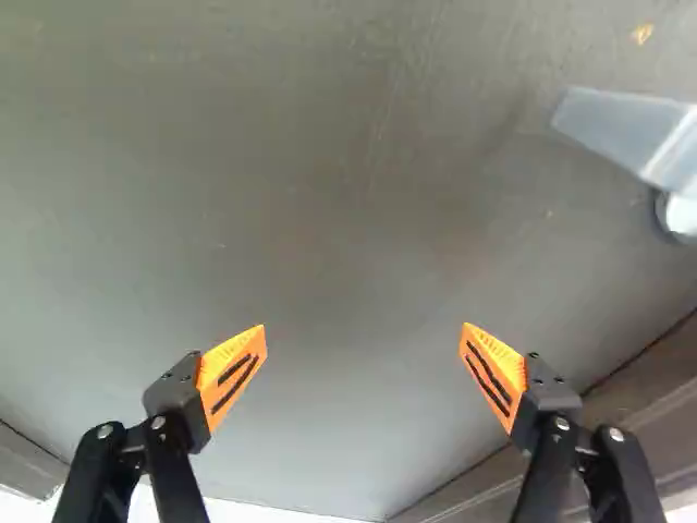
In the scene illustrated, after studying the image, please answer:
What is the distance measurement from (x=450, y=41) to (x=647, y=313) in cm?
22.3

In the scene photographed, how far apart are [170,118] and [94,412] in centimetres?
48.8

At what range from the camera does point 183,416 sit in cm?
10.9

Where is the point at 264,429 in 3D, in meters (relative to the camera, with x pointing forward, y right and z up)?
(0.355, -0.127, -0.213)

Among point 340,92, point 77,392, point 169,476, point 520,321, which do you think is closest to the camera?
point 169,476

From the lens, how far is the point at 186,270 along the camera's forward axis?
7.56 inches

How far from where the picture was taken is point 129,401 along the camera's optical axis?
34.4 cm

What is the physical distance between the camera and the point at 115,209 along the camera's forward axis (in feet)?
0.542

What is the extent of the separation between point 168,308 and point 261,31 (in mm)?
212

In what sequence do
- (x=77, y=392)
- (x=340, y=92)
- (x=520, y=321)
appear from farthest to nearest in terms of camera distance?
(x=77, y=392) > (x=520, y=321) > (x=340, y=92)

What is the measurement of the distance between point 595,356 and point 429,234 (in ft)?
0.618

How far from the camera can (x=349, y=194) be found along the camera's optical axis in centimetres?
14.7

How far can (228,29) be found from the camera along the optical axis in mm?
107

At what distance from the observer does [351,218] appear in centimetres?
15.6

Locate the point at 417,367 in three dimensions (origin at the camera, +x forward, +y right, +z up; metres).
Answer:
(0.243, 0.056, -0.088)

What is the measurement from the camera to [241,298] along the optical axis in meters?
0.205

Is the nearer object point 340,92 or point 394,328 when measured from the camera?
point 340,92

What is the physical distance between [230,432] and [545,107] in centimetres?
47.0

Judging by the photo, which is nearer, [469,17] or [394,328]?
[469,17]

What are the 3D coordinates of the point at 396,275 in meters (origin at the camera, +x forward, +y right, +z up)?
(0.179, 0.027, -0.001)

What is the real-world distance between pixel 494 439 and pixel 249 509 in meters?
0.688

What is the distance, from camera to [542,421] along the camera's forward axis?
0.358 ft

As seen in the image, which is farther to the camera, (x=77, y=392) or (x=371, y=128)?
(x=77, y=392)
